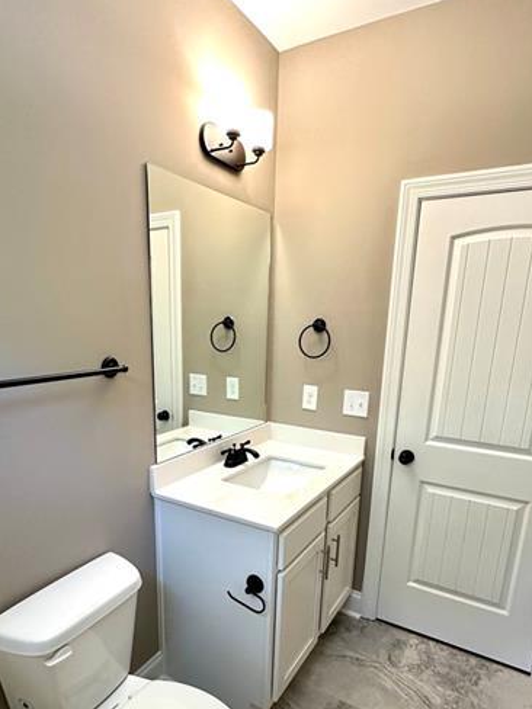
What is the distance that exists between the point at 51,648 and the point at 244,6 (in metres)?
2.32

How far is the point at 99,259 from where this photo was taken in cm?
141

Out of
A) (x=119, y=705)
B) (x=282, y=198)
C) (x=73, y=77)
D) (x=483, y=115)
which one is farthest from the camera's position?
(x=282, y=198)

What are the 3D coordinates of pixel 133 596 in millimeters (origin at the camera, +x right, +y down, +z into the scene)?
(-412, 750, 1253)

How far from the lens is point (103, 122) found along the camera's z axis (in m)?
1.43

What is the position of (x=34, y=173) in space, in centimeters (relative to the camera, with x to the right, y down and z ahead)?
(-61, -45, 123)

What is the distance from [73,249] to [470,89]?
1.56m

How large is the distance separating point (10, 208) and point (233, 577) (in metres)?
1.28

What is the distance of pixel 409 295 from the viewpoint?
6.55 feet

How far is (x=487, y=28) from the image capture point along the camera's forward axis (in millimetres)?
1863

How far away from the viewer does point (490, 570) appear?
1869 millimetres

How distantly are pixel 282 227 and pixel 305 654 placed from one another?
191 cm

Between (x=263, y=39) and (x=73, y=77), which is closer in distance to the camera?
(x=73, y=77)

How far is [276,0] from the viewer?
1957 mm

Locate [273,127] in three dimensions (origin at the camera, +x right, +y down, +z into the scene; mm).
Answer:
(26, -989, 2229)

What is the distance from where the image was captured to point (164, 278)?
168 centimetres

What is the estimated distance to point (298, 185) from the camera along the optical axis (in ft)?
7.33

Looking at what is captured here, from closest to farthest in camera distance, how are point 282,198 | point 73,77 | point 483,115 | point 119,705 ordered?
point 119,705 < point 73,77 < point 483,115 < point 282,198

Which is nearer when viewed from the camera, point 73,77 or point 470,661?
point 73,77

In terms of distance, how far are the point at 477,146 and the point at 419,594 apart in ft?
6.29

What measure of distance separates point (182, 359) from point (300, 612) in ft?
3.54

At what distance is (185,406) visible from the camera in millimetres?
1818

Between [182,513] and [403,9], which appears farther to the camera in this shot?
[403,9]
